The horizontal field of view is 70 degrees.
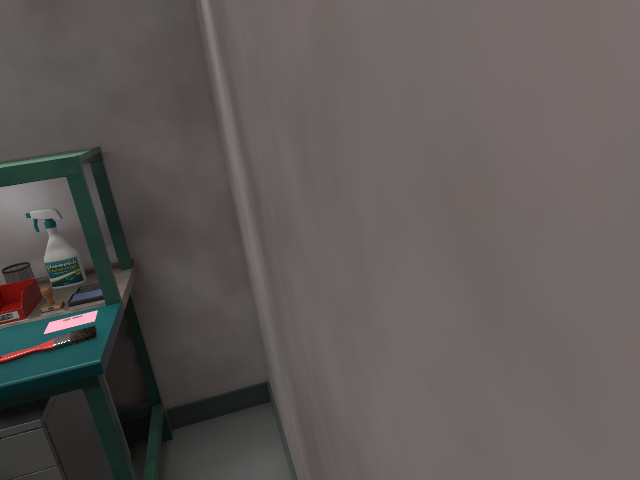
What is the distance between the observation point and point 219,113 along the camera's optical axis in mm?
1442

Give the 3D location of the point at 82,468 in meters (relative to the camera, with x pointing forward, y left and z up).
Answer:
(1.293, 0.678, -0.652)

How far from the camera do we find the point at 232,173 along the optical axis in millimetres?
1437

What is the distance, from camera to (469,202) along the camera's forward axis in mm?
163

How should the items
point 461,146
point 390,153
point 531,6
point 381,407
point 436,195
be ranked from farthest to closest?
1. point 381,407
2. point 390,153
3. point 436,195
4. point 461,146
5. point 531,6

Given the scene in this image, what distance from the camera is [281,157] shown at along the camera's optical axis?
1.695ft

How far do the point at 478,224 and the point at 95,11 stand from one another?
1666 mm

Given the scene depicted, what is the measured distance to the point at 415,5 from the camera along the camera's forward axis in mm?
170

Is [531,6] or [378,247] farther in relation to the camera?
[378,247]

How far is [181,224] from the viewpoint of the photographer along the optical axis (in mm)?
1698

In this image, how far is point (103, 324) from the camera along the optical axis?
121.1 centimetres

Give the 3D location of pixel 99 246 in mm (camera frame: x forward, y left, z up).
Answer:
(1279, 622, -18)

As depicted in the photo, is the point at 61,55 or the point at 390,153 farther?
the point at 61,55

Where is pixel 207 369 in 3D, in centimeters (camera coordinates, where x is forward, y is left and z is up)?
(188.6, 46.8, -53.9)

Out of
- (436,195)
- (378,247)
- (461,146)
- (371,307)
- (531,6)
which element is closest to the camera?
(531,6)

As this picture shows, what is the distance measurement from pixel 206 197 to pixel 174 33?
0.566m

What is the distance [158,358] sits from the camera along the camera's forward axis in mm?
1816

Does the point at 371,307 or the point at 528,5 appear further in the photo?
the point at 371,307

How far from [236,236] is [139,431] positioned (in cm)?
90.9

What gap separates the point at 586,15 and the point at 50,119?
1.719 meters

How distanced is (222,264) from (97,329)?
2.108 feet

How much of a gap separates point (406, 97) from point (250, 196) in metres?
0.826

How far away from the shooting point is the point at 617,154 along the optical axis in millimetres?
101
